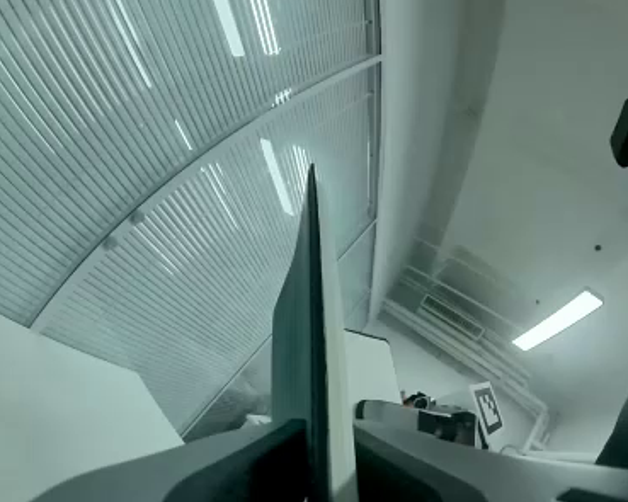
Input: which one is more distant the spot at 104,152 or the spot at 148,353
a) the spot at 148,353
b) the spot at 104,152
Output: a
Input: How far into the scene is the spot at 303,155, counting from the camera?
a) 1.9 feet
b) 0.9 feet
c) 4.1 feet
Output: c
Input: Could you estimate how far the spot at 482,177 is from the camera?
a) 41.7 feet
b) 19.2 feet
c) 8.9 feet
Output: c
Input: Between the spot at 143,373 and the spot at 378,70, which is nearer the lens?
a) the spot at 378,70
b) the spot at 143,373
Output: b
